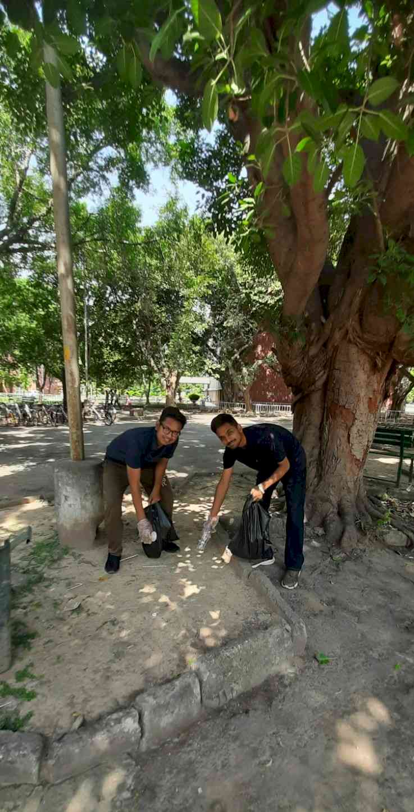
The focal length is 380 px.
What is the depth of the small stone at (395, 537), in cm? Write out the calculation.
Opposite edges: (382, 538), (408, 538)
True size ≈ 28.9 cm
Apparent size = 408 − 382 = 26 px
Depth = focal length × true size ÷ apparent size = 380 × 28.9 ÷ 26 = 422.4 cm
